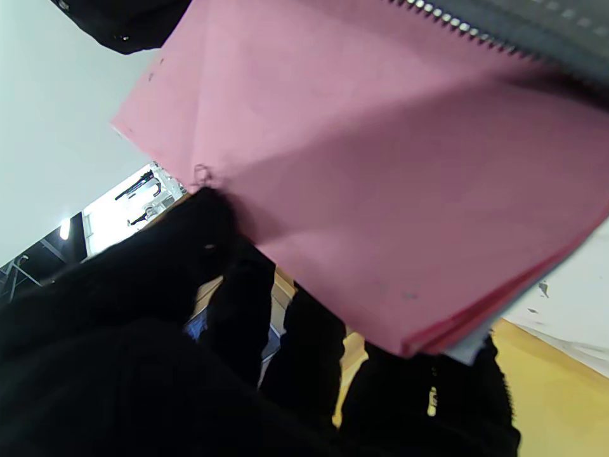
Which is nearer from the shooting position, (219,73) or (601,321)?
(219,73)

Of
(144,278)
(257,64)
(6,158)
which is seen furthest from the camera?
(6,158)

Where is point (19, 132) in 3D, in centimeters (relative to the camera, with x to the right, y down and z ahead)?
(-71.4, -24.1, 80.5)

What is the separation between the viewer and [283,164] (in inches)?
4.05

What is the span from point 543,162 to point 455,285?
0.03m

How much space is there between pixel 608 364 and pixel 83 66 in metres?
1.11

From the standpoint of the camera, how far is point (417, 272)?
89 mm

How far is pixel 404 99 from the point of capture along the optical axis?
0.308ft

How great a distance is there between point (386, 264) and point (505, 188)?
0.03 m

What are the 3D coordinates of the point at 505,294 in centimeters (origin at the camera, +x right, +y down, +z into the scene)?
(4.6, 1.5, 8.3)

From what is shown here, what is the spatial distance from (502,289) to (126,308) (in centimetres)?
8.1

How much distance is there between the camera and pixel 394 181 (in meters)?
0.09

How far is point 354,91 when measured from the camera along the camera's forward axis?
0.321 ft

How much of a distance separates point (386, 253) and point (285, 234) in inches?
1.13

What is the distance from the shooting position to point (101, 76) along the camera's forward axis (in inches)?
33.29

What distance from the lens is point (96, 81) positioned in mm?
845

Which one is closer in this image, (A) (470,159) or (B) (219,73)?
(A) (470,159)

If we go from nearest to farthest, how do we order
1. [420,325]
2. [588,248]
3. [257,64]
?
[420,325]
[257,64]
[588,248]

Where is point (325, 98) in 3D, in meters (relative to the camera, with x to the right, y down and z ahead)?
(0.006, -0.037, 0.101)

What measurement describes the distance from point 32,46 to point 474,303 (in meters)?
1.00

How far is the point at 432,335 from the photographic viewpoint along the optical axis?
0.09m

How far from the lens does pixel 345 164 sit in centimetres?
9.8
